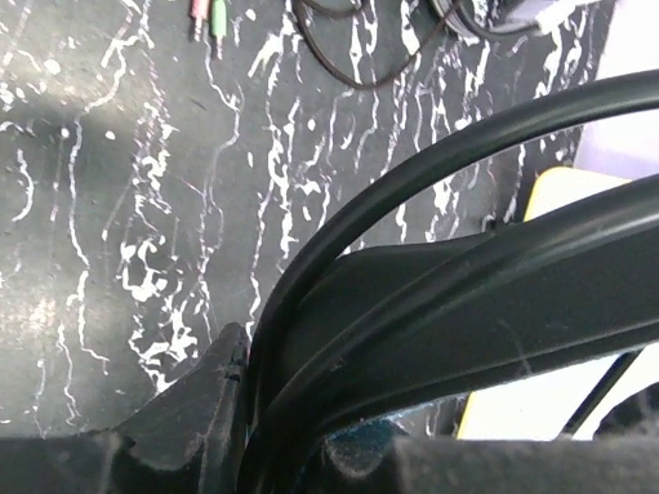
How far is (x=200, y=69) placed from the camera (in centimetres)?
35.8

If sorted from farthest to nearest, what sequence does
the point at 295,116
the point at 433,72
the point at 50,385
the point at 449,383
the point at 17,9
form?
the point at 433,72 > the point at 295,116 > the point at 50,385 > the point at 17,9 > the point at 449,383

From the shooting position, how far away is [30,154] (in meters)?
0.300

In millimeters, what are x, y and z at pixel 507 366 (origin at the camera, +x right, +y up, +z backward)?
(25, -17, -80)

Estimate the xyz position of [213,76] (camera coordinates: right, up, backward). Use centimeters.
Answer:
(-7.7, 11.1, -36.4)

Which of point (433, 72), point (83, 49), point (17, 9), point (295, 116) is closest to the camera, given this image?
point (17, 9)

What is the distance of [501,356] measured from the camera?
0.263ft

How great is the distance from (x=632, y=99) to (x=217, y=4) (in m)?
0.316

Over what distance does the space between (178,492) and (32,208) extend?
31.0 cm

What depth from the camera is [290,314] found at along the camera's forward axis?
0.109 m

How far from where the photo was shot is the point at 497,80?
1.851 ft

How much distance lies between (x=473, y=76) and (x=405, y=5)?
111mm

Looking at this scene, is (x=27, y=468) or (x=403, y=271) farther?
(x=403, y=271)

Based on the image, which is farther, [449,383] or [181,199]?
[181,199]

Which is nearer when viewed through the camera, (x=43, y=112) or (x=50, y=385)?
(x=43, y=112)

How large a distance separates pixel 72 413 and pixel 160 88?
0.218m

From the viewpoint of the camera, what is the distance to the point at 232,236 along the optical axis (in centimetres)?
40.2

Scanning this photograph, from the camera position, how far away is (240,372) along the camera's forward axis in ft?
0.345

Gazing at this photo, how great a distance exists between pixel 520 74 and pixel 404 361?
56.9 cm

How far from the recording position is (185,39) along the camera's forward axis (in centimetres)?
34.7

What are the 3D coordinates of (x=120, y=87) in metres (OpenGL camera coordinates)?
(-0.125, 0.095, -0.326)

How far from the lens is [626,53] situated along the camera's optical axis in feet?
2.375

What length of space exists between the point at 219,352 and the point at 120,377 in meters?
0.284
